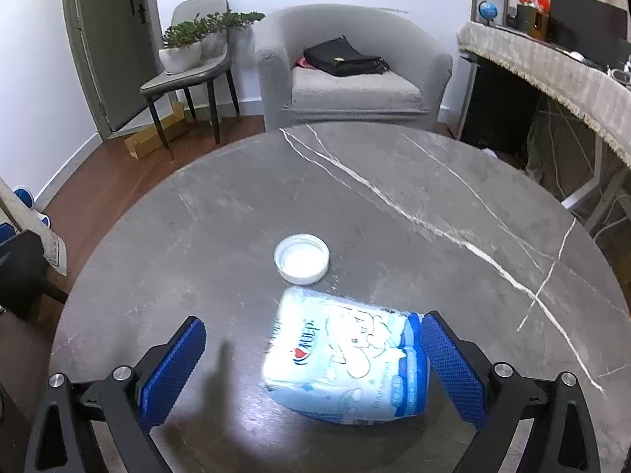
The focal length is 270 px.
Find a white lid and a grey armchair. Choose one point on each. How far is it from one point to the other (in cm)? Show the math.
White lid: at (301, 259), depth ≈ 15.7 cm
Grey armchair: at (356, 94), depth ≈ 82.6 cm
Offset across the image ≈ 53.4 cm
Depth offset = 82.6 - 15.7 = 66.9 cm
Distance = √(offset across the image² + depth offset²) = √(53.4² + 66.9²) = 85.6 cm
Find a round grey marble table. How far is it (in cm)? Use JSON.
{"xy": [400, 188], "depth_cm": 20.8}
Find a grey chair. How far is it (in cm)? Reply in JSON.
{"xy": [213, 65], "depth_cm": 97.7}
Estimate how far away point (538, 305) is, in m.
0.130
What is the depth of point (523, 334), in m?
0.120
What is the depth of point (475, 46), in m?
0.921
